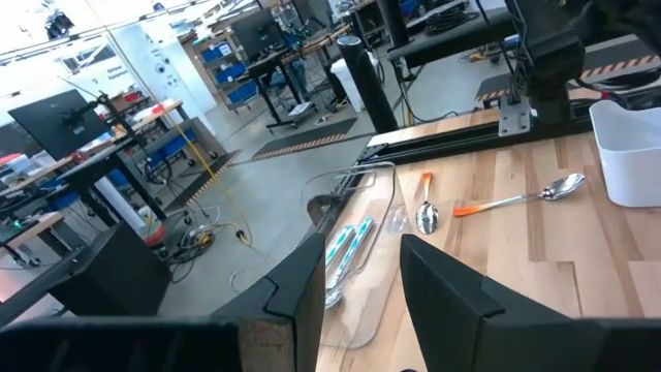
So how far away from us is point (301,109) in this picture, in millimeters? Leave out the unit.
4835

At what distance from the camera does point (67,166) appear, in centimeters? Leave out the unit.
310.5

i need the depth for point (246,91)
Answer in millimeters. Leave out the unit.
5729

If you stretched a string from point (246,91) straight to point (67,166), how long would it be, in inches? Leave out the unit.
124.7

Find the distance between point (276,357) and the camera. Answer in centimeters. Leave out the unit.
4.7

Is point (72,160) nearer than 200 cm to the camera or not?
No

